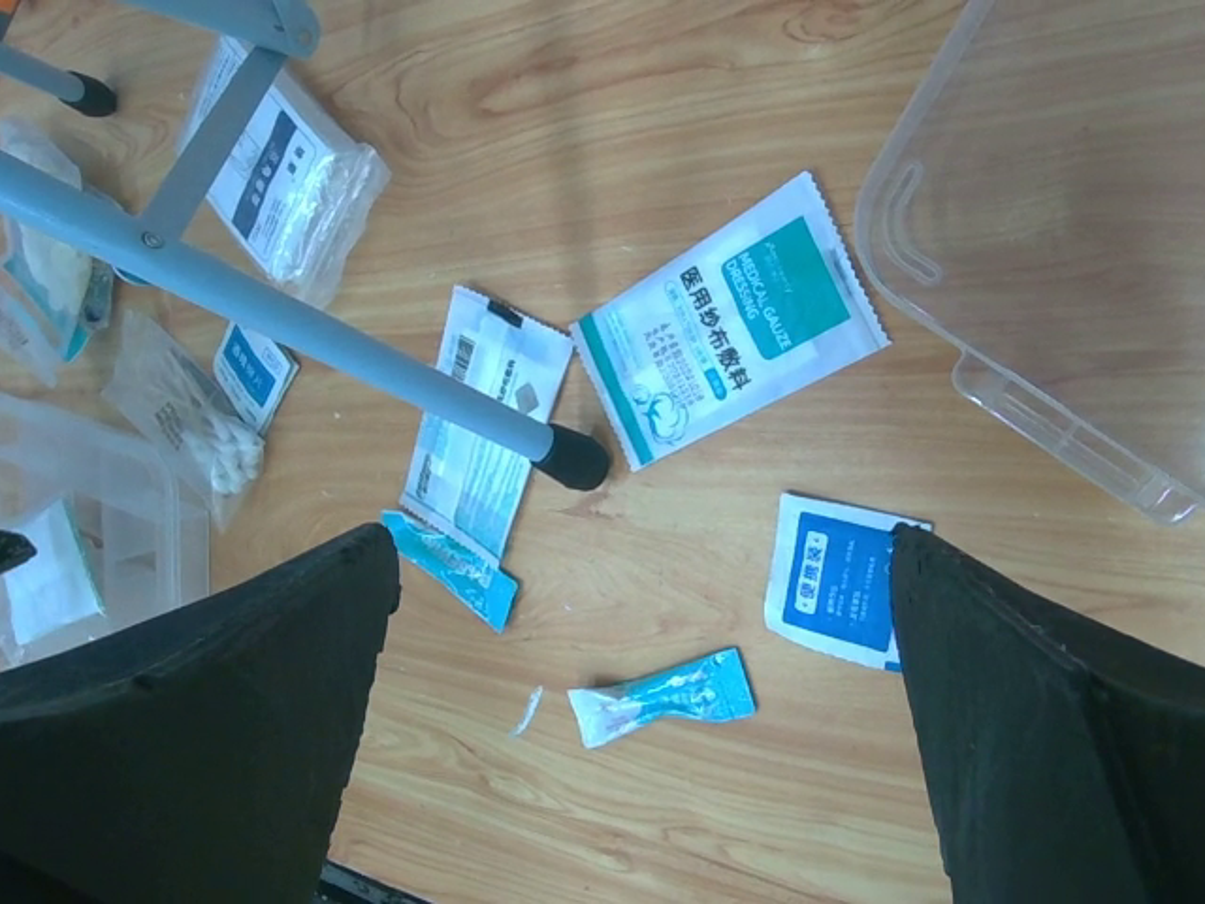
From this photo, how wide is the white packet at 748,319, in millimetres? About 57 mm.
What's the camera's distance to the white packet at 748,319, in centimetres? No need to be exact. It's 26 cm away.
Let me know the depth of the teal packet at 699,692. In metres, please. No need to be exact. Depth: 0.29 m.
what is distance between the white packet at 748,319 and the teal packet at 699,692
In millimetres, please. About 133 mm, straight-line.
